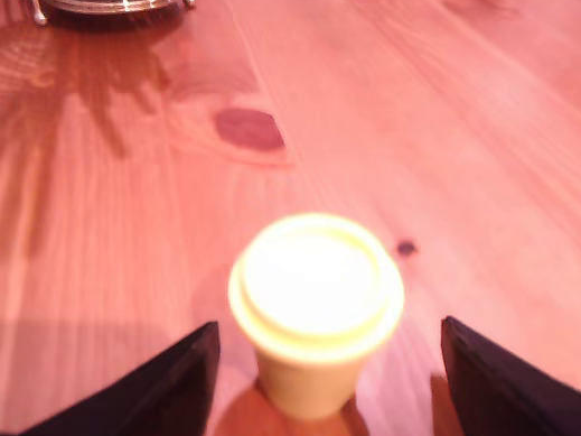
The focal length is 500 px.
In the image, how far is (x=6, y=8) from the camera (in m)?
0.305

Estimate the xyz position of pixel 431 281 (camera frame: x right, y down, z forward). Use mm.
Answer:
(45, 20, 158)

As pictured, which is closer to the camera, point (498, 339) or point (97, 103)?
point (498, 339)

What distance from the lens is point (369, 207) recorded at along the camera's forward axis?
18.3 centimetres

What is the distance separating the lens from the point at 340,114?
0.754 ft

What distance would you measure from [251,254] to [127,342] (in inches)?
2.28

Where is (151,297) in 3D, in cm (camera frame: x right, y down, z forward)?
(-4.1, 2.4, 15.2)

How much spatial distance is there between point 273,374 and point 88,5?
23.4cm

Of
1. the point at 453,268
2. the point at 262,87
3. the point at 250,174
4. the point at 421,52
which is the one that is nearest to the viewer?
the point at 453,268

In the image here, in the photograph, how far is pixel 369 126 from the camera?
0.733 ft

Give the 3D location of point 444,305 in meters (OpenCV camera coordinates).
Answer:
(0.047, 0.026, 0.151)

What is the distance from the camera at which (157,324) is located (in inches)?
5.69

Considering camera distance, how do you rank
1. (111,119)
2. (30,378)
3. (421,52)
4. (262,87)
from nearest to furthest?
(30,378)
(111,119)
(262,87)
(421,52)

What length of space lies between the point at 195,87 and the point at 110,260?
0.369ft

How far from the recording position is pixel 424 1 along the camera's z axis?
0.335 meters

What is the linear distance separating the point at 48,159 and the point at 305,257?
140 millimetres

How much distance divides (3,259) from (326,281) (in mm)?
114

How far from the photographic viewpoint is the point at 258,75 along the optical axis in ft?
0.835

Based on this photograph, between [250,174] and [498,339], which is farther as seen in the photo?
[250,174]

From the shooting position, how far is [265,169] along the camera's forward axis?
198mm

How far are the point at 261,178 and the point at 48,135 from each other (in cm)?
9.1

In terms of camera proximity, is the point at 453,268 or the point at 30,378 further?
the point at 453,268

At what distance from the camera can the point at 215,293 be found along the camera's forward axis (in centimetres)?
15.3
